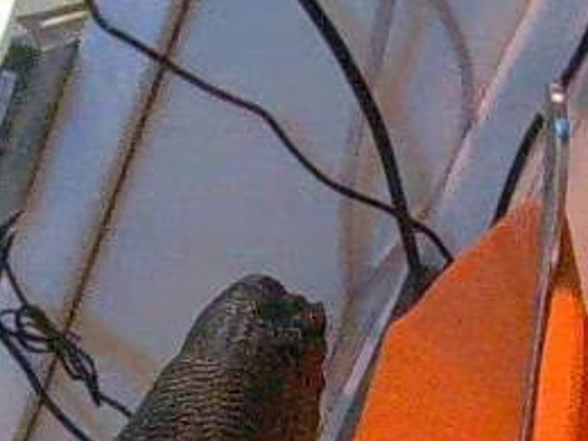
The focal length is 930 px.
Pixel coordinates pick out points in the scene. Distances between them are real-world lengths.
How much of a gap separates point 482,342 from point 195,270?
24.6cm

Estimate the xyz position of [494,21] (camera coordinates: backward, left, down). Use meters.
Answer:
(-0.469, -0.104, -0.103)

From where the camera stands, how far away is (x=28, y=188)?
19.90 inches

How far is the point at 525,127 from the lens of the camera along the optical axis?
0.47 metres

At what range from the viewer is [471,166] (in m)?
0.48

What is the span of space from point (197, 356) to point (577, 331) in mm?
125

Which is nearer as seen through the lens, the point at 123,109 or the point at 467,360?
the point at 467,360

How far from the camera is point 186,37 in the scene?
47.2 cm

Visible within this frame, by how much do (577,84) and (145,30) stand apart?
0.22 metres

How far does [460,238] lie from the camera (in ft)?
1.60

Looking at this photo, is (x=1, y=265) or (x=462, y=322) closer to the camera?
(x=462, y=322)

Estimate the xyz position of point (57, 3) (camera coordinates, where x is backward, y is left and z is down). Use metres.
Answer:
(-0.481, 0.114, -0.107)

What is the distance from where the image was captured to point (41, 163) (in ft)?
1.65

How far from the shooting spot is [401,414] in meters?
0.32

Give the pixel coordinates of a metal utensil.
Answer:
(534, 362)

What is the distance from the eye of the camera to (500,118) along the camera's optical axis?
0.47m

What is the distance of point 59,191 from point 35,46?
0.09 m
